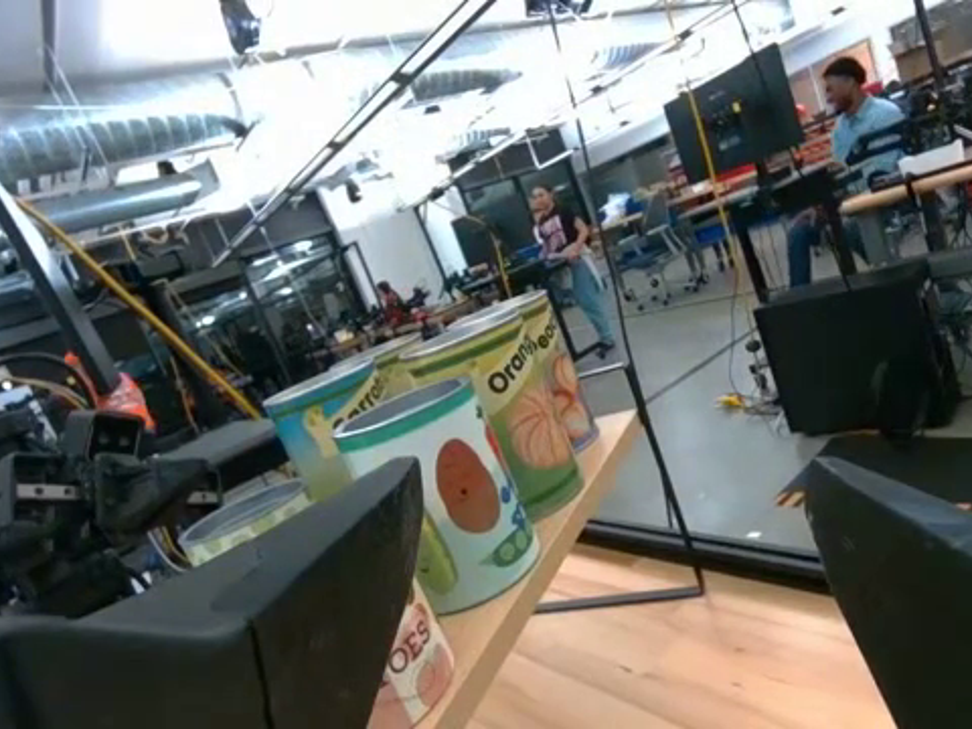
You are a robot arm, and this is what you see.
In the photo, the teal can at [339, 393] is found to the left of the gripper.
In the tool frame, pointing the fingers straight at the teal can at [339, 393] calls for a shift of 134 millimetres to the left and 85 millimetres down.
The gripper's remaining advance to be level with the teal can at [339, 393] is 239 millimetres.
